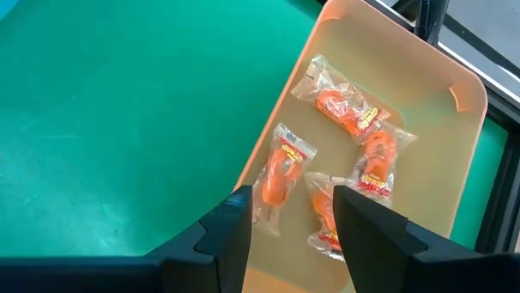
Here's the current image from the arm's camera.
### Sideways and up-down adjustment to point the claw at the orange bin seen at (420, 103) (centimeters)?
Right by 10.8 cm; up by 1.5 cm.

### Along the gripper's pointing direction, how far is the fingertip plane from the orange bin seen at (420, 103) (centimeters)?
12.9 cm.

